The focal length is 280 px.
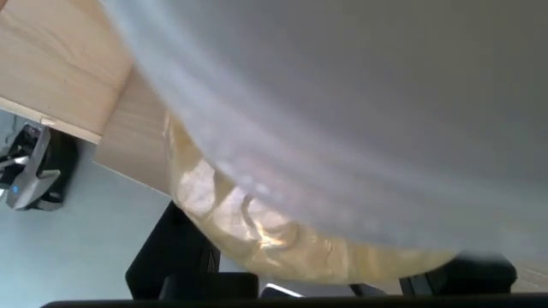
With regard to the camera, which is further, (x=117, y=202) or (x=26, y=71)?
(x=117, y=202)

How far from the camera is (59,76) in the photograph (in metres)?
0.582

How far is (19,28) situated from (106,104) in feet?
0.675

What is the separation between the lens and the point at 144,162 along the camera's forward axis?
594 mm

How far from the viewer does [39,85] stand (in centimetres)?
56.1

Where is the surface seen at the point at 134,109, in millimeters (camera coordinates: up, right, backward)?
(108, -341, -684)

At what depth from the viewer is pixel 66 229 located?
1.753 metres

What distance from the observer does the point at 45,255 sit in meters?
1.744

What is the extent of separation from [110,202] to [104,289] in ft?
1.614

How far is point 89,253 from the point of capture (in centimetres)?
159.5

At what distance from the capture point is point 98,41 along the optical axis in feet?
2.032

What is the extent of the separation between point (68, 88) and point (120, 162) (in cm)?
19.0

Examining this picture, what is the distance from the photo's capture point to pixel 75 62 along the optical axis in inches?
23.52

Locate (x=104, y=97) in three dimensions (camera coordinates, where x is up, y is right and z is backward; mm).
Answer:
(134, -403, -663)

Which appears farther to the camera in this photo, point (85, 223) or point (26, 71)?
point (85, 223)

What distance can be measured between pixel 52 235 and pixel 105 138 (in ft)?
5.222

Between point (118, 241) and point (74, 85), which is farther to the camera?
point (118, 241)
